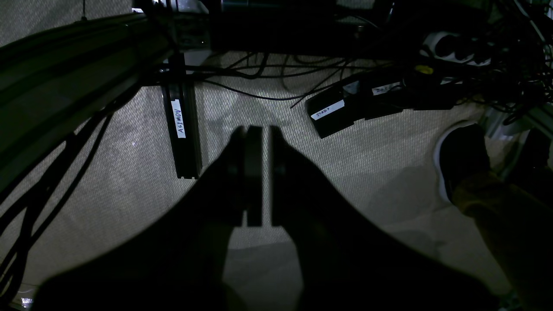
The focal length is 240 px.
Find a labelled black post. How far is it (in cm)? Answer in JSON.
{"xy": [178, 118], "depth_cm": 57.1}
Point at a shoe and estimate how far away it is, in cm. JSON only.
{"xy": [460, 157], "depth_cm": 63.3}
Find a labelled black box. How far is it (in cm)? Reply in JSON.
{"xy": [330, 114], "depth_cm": 57.9}
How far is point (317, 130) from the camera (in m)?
0.609
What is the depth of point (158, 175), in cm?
67.7
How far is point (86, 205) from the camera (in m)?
0.717
